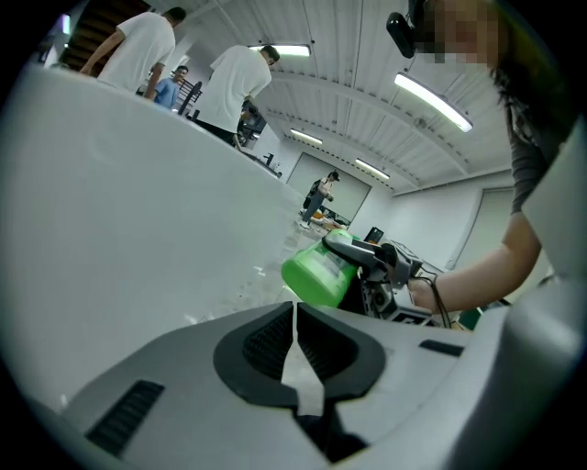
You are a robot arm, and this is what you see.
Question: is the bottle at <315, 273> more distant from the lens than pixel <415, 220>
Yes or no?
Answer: No

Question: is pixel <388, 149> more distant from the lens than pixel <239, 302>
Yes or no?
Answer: Yes

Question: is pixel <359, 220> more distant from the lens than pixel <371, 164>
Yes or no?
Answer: Yes

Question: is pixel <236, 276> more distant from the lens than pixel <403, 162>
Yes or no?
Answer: No

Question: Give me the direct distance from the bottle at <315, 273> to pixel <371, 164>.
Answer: 543 cm

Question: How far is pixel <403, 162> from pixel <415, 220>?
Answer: 171 cm

